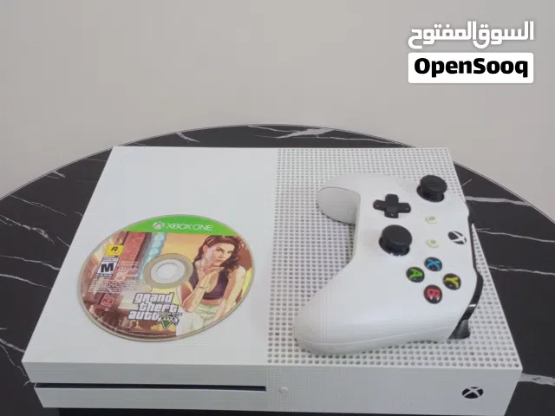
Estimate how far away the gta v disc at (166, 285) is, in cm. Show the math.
Opposite edges: (80, 276), (253, 276)
True span ≈ 11.9 cm
Span in the image = 253 − 80 = 173 px
Focal length ≈ 600 px
Depth = focal length × true span ÷ span in the image = 600 × 11.9 ÷ 173 = 41.3 cm
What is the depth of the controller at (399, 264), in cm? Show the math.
Opposite edges: (298, 311), (474, 311)
True span ≈ 11.3 cm
Span in the image = 474 − 298 = 176 px
Depth = focal length × true span ÷ span in the image = 600 × 11.3 ÷ 176 = 38.5 cm
